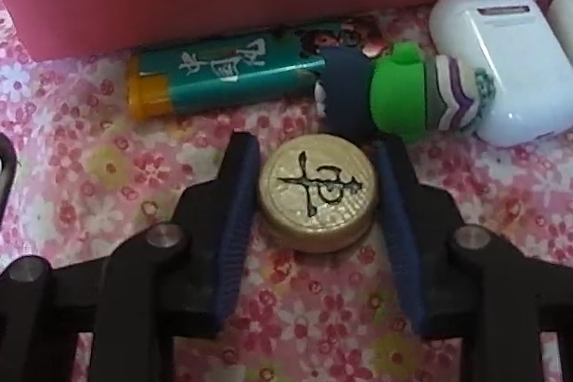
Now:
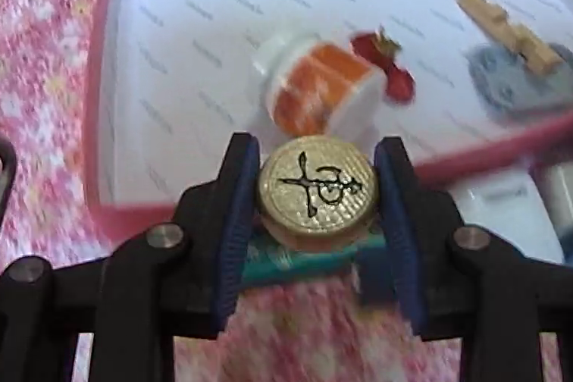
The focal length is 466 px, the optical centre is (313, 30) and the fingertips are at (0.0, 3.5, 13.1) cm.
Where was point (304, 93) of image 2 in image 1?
out of view
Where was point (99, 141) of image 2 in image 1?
out of view
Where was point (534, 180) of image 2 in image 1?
[540, 7]
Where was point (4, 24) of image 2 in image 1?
out of view
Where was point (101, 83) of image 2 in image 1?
out of view
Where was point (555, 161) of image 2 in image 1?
out of view
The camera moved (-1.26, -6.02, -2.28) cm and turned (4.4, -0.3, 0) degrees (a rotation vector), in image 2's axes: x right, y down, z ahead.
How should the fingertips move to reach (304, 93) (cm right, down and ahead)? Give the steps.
Same point in image 1: out of view, so can't triangulate
Depth ≈ 16.6 cm
Right of the camera = (x - centre x) × depth / focal length = (304 - 313) × 16.6 / 466 = -0.3 cm
Down from the camera = (y - centre y) × depth / focal length = (93 - 30) × 16.6 / 466 = 2.2 cm
From the fingertips = (right, down, depth) - fingertips = (-0.3, 2.2, 16.6) - (0.0, 3.5, 13.1) = (-0.3, -1.3, 3.5) cm
Between the fingers? no
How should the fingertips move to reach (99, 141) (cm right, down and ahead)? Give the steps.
Same point in image 1: out of view, so can't triangulate
Depth ≈ 16.2 cm
Right of the camera ≈ -8.2 cm
Down from the camera ≈ 4.3 cm
From the fingertips = (right, down, depth) - fingertips = (-8.2, 4.3, 16.2) - (0.0, 3.5, 13.1) = (-8.2, 0.8, 3.1) cm
Between the fingers? no
